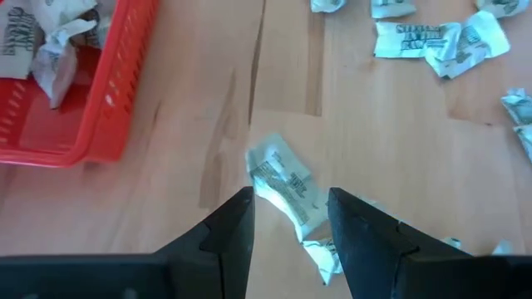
Could you work out how far sideways the hand has to go to line up with the red basket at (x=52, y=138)? Report lengths in millimeters. Leave out the unit. Positive means right.
Answer:
-128
What is the depth gap between the gripper fingertips and the red basket, along the approach direction only? Report lengths in millimeters. Leave out the unit.
Answer:
42
For alignment with the red basket, how much vertical motion in the tool frame does the gripper need? Report lengths in millimeters. Leave out the unit. Use signs: + is up.
Answer:
13
